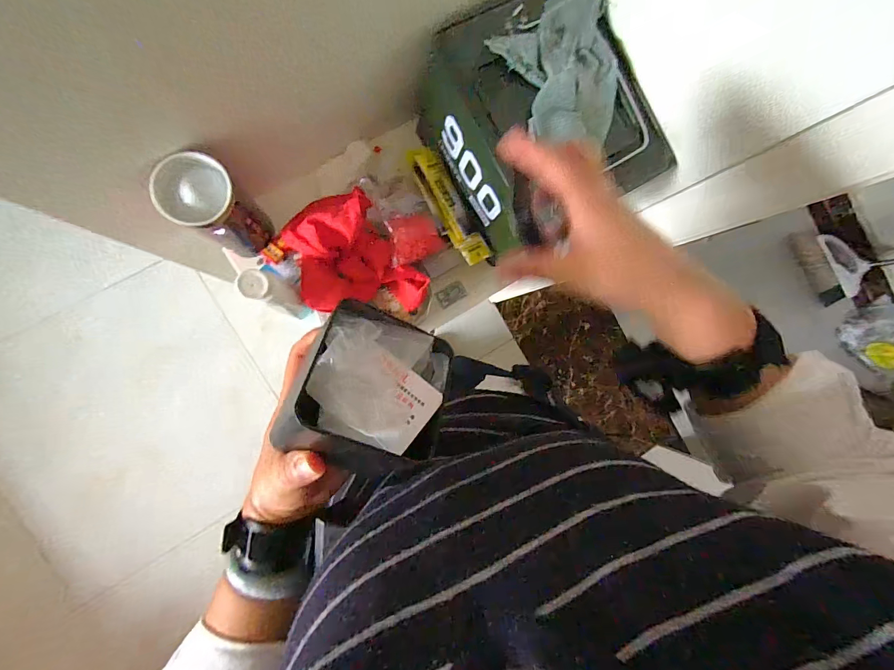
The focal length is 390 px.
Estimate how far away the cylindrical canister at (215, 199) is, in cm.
43.2
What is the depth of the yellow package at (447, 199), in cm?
49.9
